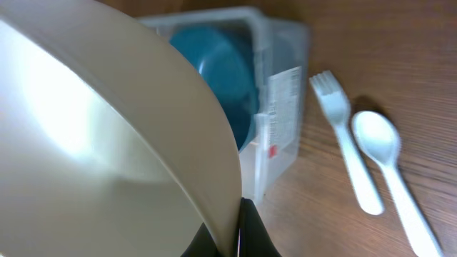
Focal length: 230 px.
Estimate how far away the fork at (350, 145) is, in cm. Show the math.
Physical size ≈ 16.2 cm
Opposite edges: (322, 73), (378, 214)
Apparent size = √((378 − 322)² + (214 − 73)²) = 152 px
Distance = focal length × physical size ÷ apparent size = 230 × 16.2 ÷ 152 = 24.5 cm
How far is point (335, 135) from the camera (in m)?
0.254
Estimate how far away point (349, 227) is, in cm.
27.7
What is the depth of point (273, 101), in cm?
20.0
